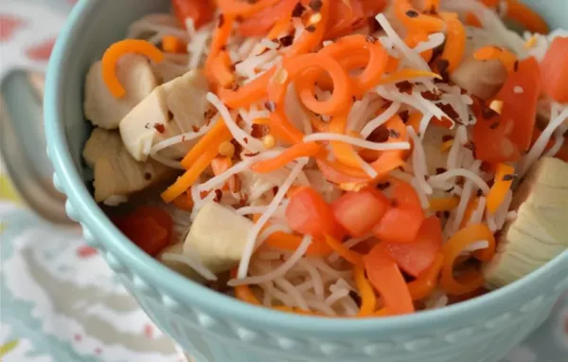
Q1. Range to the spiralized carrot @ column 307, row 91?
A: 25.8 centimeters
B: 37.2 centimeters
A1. A

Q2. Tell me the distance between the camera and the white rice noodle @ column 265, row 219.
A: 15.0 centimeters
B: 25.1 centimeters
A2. B

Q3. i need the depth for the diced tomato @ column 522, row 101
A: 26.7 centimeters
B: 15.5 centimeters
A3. A

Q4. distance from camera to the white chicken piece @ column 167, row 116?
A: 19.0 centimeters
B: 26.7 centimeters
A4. B

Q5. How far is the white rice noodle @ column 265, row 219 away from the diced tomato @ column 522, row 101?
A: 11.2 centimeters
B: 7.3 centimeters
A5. B

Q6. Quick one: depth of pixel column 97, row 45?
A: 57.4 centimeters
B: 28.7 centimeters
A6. B

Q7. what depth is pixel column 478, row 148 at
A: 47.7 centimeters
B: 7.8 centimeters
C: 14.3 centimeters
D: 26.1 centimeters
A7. D

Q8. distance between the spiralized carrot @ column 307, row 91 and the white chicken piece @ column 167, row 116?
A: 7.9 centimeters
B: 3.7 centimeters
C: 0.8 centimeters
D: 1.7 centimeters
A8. B

